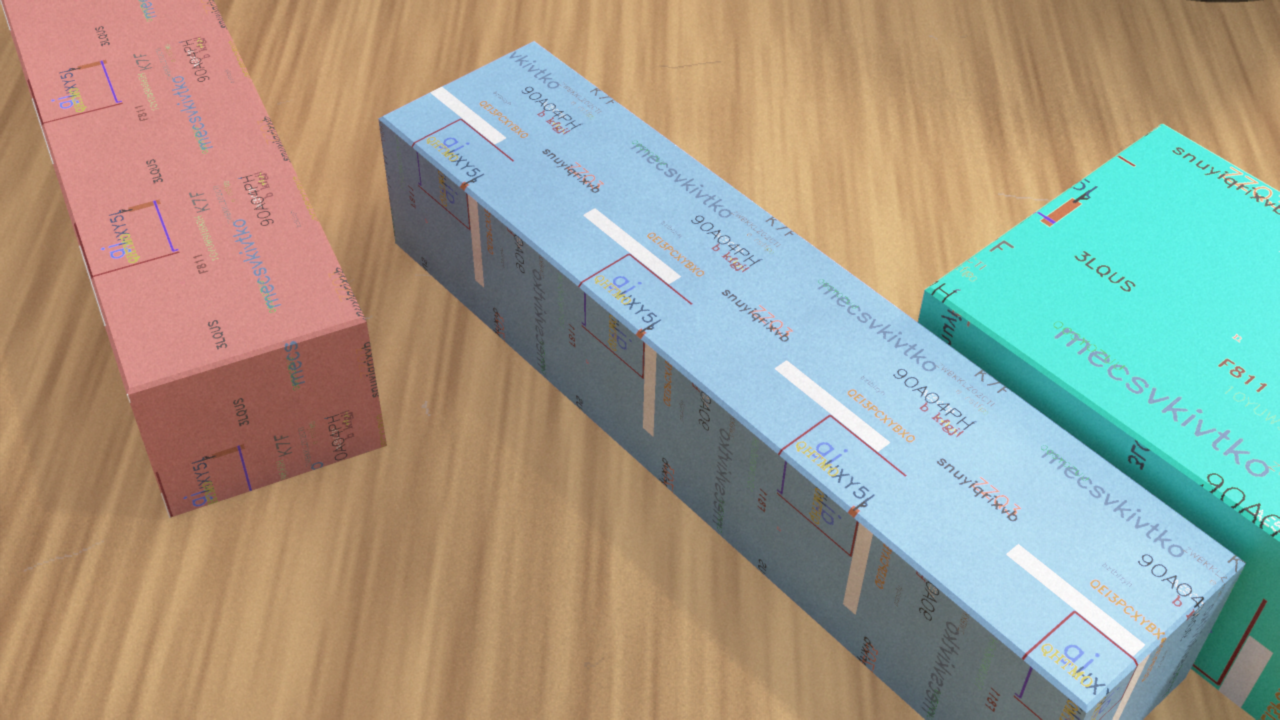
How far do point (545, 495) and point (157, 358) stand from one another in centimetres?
8.3

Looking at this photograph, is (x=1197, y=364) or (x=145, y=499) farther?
(x=145, y=499)

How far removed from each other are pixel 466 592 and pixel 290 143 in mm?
149

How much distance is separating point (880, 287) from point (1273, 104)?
135 mm

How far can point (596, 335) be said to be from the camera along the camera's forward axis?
0.320 meters

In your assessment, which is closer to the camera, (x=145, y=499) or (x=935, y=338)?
(x=935, y=338)

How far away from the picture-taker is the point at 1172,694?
0.299 meters

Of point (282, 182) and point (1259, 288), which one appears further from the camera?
point (282, 182)

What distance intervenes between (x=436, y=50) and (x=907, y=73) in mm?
130

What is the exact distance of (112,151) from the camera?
0.339 metres

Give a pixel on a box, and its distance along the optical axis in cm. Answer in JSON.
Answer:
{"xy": [801, 408], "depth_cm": 29.3}

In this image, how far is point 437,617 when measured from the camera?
308 millimetres

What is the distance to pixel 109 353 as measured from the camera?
0.353 metres

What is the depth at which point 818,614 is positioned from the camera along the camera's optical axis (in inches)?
12.01

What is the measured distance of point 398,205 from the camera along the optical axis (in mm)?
365

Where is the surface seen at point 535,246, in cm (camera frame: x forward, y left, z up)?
(32.2, 2.2, 2.3)

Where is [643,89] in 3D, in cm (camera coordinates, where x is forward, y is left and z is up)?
(42.1, -0.1, 7.3)

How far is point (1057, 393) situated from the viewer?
0.291 metres
